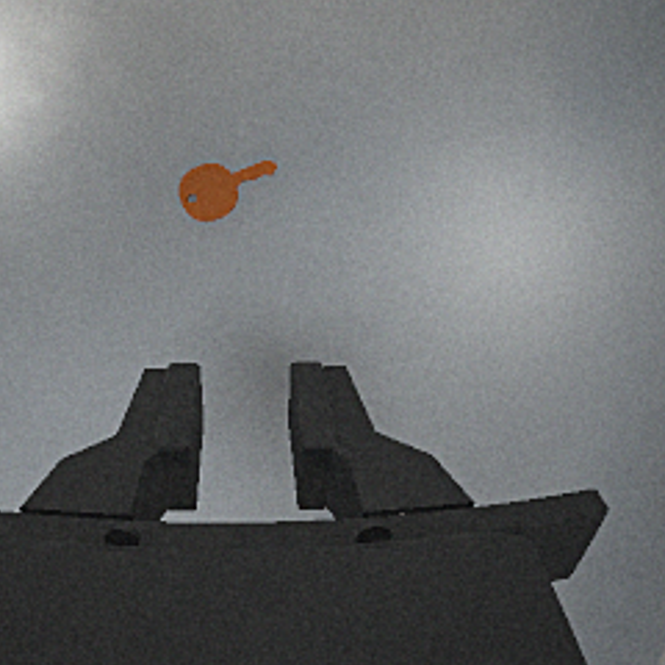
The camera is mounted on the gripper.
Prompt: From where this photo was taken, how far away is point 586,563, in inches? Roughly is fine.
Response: 9 inches

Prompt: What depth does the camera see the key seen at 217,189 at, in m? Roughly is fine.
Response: 0.21 metres

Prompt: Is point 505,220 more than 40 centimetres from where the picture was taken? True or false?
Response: false

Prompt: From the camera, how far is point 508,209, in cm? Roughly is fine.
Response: 23 centimetres

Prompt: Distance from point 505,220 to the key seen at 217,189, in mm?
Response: 122 millimetres

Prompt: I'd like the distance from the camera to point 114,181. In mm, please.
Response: 210 millimetres

